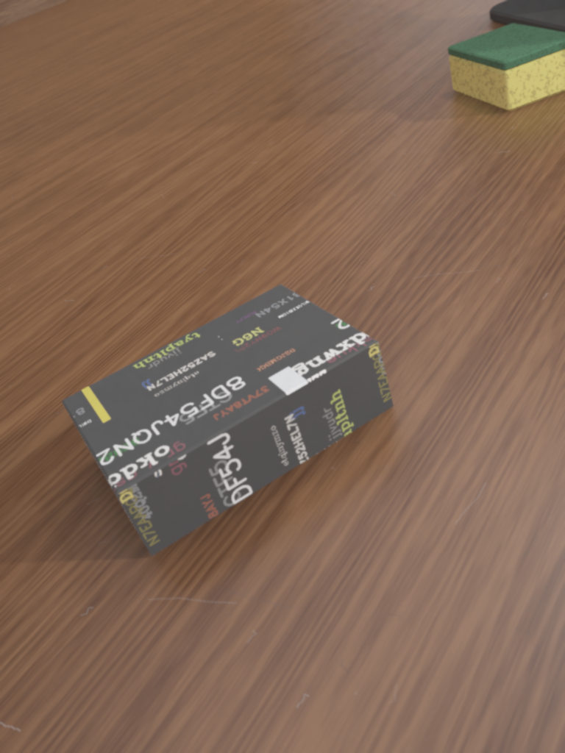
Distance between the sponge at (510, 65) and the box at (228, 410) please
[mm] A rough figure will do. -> ~356mm
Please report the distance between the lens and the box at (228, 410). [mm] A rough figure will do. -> ~245mm
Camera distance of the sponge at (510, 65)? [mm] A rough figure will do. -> ~473mm
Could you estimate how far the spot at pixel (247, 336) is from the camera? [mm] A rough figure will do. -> ~282mm
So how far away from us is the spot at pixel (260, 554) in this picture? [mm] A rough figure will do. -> ~232mm
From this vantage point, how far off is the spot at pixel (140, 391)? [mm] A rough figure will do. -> ~271mm
